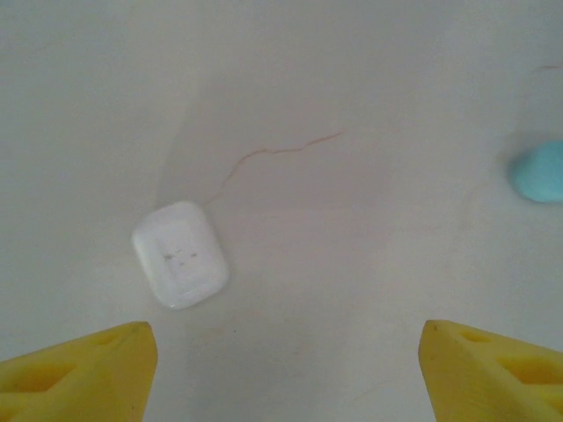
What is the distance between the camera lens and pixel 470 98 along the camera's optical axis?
262 mm

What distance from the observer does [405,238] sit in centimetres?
23.1

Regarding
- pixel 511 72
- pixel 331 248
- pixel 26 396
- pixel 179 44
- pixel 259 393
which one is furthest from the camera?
pixel 511 72

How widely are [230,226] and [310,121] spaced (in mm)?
93

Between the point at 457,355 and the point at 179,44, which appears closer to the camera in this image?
the point at 457,355

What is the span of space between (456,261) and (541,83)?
0.166 m

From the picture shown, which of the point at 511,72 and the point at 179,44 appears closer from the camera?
the point at 179,44

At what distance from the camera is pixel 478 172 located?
24.8cm

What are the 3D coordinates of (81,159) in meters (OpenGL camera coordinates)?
(-0.130, 0.032, -0.221)

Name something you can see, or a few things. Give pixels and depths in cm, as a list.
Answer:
- blue case [538,171]: 22.8 cm
- white rounded-square case [180,255]: 19.6 cm

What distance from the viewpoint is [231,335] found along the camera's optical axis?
0.206 m

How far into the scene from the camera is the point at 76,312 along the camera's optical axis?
0.658ft

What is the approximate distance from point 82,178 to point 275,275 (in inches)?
5.41

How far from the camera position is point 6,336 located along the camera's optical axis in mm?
194

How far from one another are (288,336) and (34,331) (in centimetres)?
14.6

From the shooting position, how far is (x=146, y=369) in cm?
9.0

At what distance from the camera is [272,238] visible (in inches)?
8.74

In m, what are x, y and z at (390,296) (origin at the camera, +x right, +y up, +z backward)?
(0.069, -0.056, -0.221)
